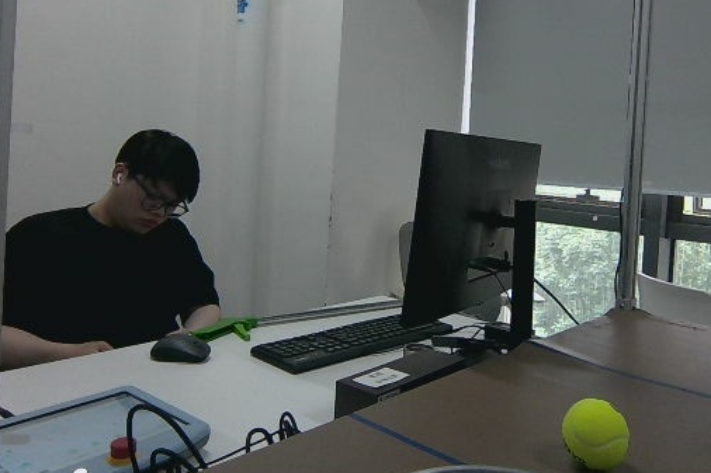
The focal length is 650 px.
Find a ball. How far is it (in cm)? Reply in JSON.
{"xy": [596, 430], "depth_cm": 65.2}
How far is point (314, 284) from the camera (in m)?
2.46
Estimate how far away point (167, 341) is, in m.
1.20
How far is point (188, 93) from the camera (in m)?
2.55
